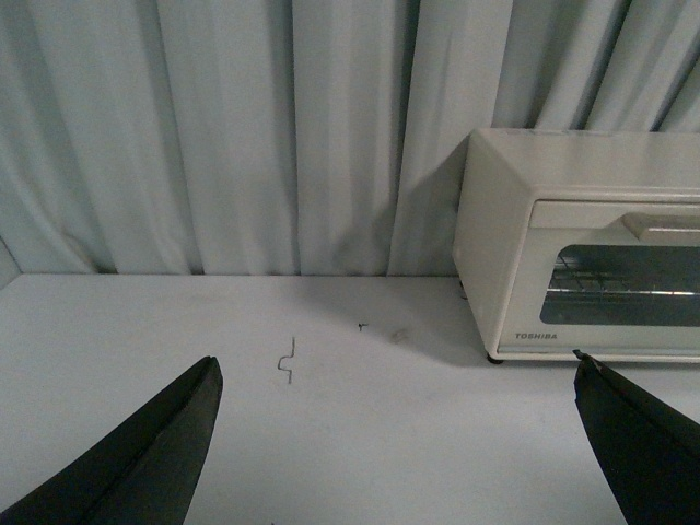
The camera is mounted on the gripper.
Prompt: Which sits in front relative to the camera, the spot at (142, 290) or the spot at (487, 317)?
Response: the spot at (487, 317)

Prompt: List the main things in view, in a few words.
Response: Toaster oven, curtain, white tabletop, two dark gripper fingers

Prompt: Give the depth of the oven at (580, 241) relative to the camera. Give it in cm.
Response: 36.1 centimetres

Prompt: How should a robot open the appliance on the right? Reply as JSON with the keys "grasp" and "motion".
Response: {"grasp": "the handle at the top of the front door", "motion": "pull outward gently, letting the door swing down if it is hinged at the bottom"}

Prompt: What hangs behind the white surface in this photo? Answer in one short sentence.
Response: A pale grey curtain hangs behind the white surface.

